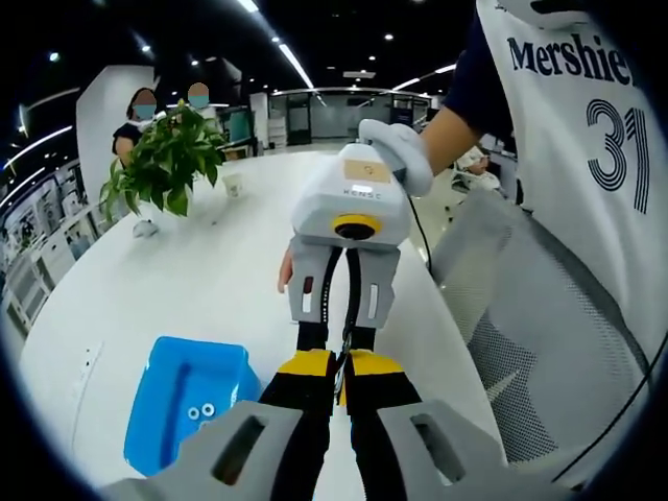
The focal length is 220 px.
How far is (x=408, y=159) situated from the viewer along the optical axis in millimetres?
125

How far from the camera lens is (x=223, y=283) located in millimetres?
339

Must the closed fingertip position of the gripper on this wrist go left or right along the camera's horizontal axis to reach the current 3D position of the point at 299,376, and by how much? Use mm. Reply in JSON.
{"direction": "left", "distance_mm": 19}

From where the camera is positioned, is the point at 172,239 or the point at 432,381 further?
the point at 172,239

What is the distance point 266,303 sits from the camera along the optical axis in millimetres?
306

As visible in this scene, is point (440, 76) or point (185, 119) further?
point (440, 76)

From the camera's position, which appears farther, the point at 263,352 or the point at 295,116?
the point at 295,116

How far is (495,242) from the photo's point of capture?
25.4 cm

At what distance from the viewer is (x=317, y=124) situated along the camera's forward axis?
548.1 cm

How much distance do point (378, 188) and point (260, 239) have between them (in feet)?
1.294

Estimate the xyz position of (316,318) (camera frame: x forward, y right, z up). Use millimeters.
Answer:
(156, -15, -49)

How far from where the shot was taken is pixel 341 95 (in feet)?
16.499

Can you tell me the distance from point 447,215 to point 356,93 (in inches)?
189.45

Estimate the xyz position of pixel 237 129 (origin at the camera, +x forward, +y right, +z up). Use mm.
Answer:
(1392, -770, 942)

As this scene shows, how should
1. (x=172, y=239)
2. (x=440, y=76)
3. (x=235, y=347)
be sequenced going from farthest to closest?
(x=440, y=76), (x=172, y=239), (x=235, y=347)

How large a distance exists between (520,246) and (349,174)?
255 millimetres

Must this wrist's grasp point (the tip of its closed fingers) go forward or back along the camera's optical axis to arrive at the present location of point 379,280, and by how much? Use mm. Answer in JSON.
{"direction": "forward", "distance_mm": 49}

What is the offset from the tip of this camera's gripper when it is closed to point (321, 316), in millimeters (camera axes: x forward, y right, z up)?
(42, -15, 11)

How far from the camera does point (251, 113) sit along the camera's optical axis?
1410 millimetres

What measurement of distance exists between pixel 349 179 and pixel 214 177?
56.3cm

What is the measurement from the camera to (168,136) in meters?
0.373

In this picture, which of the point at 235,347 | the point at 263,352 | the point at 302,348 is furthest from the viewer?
the point at 263,352

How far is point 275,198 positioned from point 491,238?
0.608 m

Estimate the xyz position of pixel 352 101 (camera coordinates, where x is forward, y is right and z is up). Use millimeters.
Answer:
(5150, 424, 4208)

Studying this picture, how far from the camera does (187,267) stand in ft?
1.227

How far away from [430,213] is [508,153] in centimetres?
228.0

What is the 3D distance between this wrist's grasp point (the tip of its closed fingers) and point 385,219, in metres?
0.079
